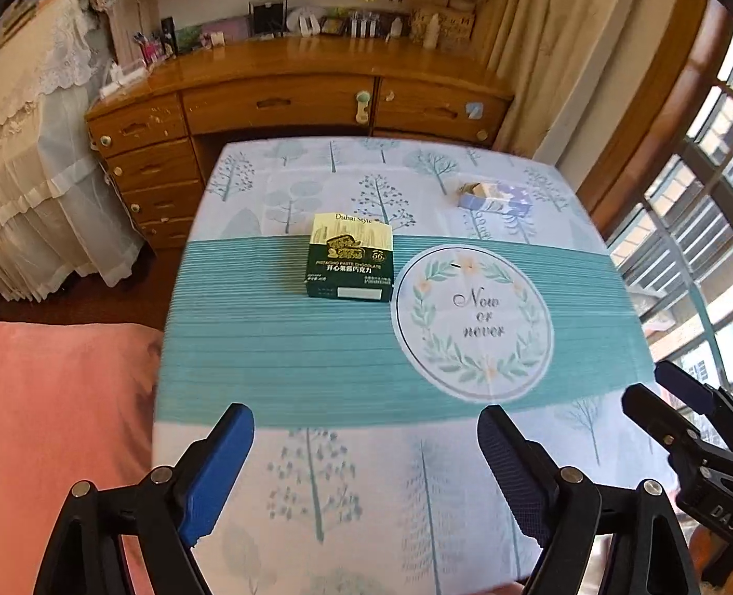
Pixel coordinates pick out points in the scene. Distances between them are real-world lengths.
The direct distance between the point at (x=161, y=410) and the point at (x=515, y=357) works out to 0.379 metres.
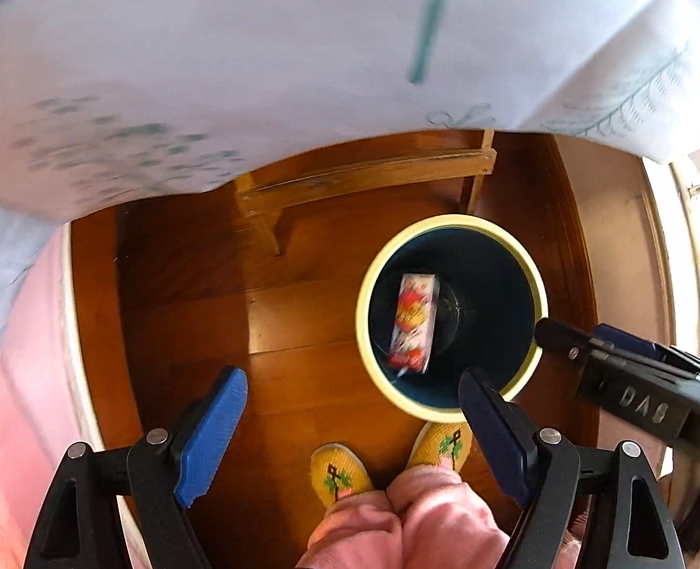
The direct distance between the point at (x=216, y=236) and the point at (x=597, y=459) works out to 0.649 metres.
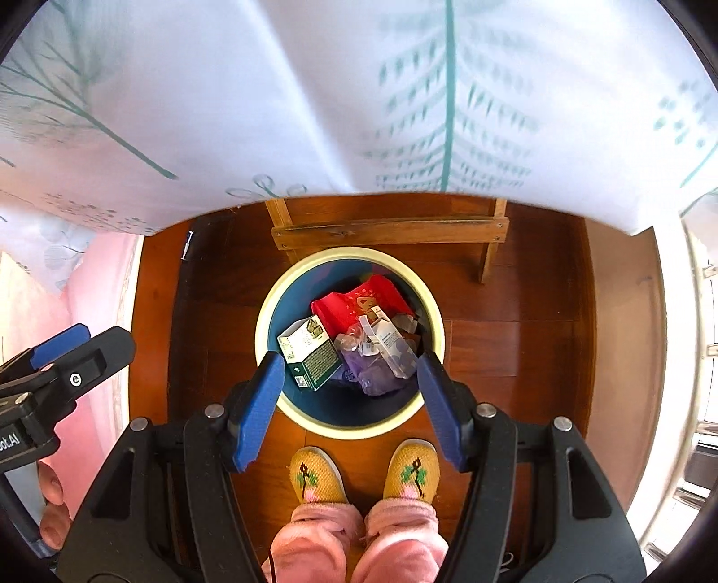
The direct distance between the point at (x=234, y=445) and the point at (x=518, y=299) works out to 0.611 metres.
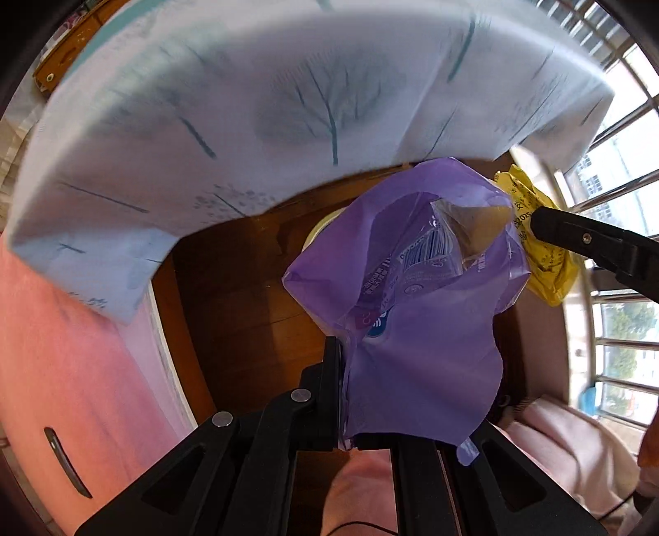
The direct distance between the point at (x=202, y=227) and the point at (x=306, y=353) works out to 0.537 metres.
